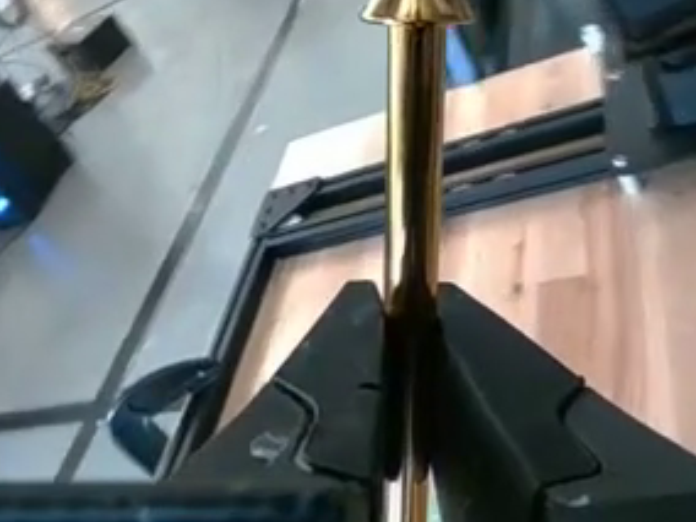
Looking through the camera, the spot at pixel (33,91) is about 13 feet away.
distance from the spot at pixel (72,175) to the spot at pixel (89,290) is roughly 3 feet
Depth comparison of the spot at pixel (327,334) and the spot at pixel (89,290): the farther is the spot at pixel (89,290).
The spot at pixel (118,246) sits 9 feet from the camera.
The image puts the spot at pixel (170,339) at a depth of 7 feet.
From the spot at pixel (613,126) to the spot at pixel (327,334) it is 2 feet.
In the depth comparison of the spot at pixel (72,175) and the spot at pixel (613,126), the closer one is the spot at pixel (613,126).
